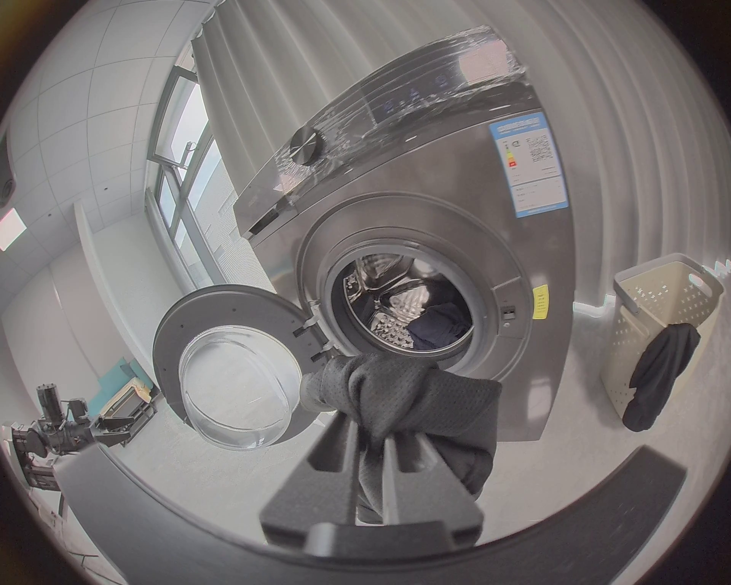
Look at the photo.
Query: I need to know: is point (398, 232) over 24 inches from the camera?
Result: no
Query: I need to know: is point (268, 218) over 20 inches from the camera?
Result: no
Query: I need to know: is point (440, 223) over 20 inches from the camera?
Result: no
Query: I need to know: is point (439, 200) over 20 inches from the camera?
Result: no
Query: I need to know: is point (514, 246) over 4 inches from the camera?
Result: yes
